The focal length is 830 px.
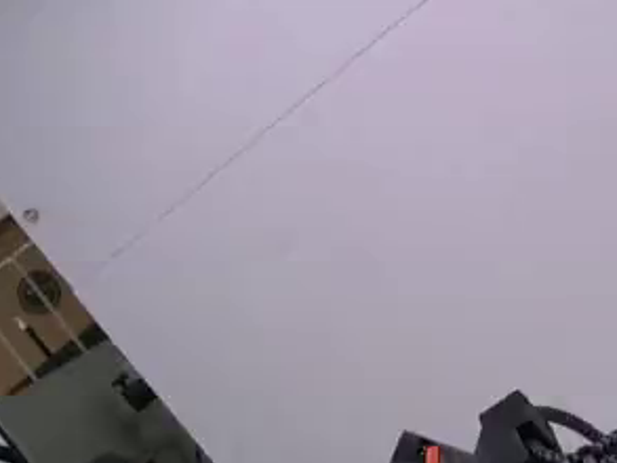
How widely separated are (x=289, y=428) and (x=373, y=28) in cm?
41.7

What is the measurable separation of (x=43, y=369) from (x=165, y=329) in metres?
2.276

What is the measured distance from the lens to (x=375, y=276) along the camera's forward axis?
2.758 feet

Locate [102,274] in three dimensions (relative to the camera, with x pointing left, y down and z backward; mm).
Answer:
(208, 43, -889)

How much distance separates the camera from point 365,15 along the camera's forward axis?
2.681ft

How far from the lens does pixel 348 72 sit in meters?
0.825

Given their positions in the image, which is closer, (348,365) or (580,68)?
(580,68)

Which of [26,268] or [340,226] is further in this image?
[26,268]

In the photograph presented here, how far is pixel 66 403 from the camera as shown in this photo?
1.736 metres

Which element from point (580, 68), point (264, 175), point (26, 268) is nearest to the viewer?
point (580, 68)

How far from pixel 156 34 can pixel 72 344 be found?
228.7 cm

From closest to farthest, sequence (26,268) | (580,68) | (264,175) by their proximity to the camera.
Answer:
(580,68) → (264,175) → (26,268)

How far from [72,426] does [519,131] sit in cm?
122.7

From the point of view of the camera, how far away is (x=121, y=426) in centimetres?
173.9

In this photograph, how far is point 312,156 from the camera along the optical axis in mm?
840

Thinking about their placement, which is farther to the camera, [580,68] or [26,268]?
[26,268]

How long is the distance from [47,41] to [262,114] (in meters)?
0.231

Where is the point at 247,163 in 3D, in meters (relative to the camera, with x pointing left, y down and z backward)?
(0.059, -0.070, -0.852)

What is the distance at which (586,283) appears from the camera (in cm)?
80.5

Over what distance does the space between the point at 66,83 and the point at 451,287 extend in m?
0.442

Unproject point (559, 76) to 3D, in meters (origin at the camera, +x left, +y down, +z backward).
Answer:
(-0.248, -0.154, -0.790)

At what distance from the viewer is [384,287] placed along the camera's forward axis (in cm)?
84.0

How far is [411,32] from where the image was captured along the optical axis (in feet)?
2.660
